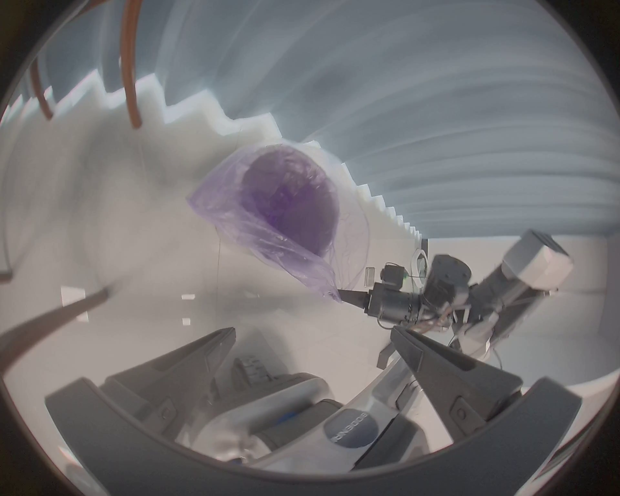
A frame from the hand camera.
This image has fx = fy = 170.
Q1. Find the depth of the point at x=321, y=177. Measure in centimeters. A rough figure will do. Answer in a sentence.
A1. The depth of the point at x=321, y=177 is 34cm.

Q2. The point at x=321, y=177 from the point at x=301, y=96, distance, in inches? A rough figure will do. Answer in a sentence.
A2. The distance from the point at x=321, y=177 to the point at x=301, y=96 is 11in.

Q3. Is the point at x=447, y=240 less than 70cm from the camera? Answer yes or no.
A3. No.

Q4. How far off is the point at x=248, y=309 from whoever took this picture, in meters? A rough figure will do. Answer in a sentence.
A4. The camera is separated from the point at x=248, y=309 by 0.46m.

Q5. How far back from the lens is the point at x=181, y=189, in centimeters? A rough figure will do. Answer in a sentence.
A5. The point at x=181, y=189 lies at roughly 34cm from the camera.

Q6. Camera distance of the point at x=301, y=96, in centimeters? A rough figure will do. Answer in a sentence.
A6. Looking through the camera, the point at x=301, y=96 is about 36cm away.

